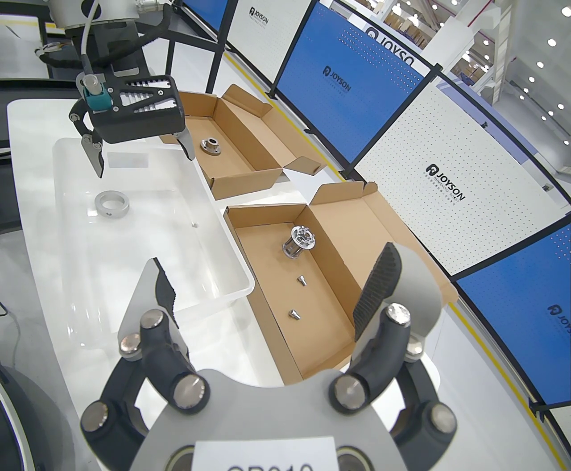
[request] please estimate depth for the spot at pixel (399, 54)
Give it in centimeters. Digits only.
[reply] 168.1
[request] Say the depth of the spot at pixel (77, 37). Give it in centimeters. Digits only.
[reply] 16.6
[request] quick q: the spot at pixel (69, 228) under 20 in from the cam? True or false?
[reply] true
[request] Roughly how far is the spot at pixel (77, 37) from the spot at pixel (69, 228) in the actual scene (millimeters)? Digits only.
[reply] 253
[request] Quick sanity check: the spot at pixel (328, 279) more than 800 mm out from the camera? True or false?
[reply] false
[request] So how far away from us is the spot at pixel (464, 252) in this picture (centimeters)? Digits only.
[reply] 169.5
